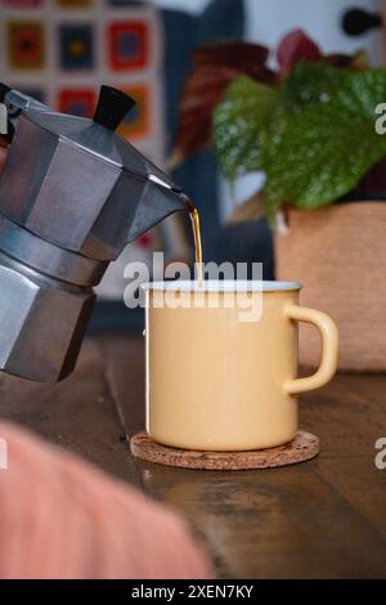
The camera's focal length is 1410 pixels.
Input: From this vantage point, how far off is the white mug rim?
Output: The white mug rim sits about 80cm away.
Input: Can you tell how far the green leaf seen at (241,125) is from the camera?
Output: It's 108cm away.
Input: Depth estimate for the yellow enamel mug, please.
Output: Roughly 75cm.
